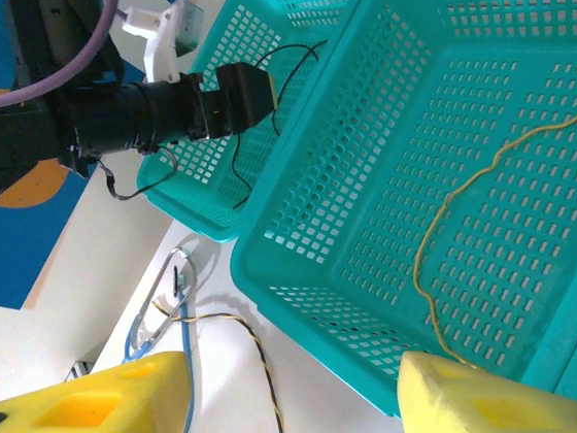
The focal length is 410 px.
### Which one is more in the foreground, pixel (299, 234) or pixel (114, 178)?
Pixel (299, 234), by the look of it.

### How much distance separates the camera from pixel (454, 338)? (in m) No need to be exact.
Around 0.32 meters.

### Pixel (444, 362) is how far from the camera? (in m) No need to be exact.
Looks like 0.08 meters.

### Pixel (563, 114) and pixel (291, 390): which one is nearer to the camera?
That would be pixel (563, 114).

